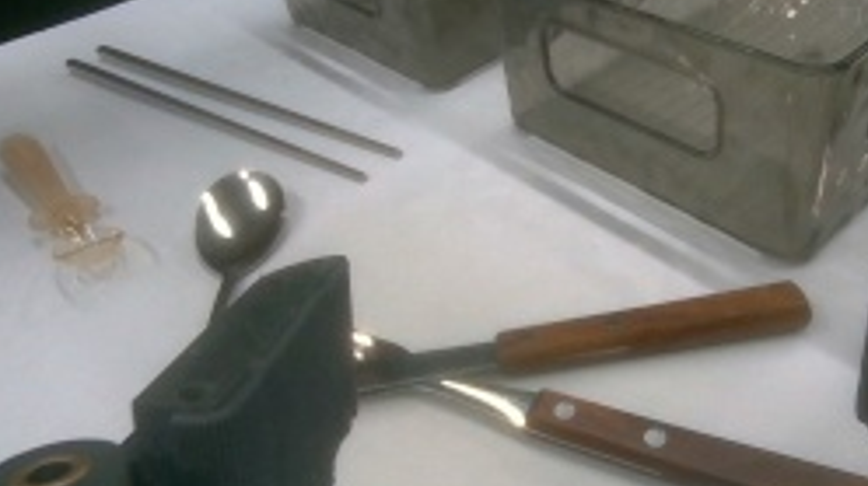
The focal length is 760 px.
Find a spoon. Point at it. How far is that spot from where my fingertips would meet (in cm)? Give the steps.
Where the fingertips would meet: at (598, 296), depth ≈ 11.2 cm
Spoon: at (232, 215), depth ≈ 29.9 cm
Ahead = object depth - fingertip depth = 29.9 - 11.2 = 18.7 cm
Right of the fingertips ≈ -12.9 cm
Down from the fingertips ≈ -2.1 cm
Total distance = √(ahead² + right² + down²) = √(18.7² + (-12.9)² + (-2.1)²) = 22.8 cm
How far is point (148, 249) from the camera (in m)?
0.31
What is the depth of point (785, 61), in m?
0.21
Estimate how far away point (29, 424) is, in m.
0.24
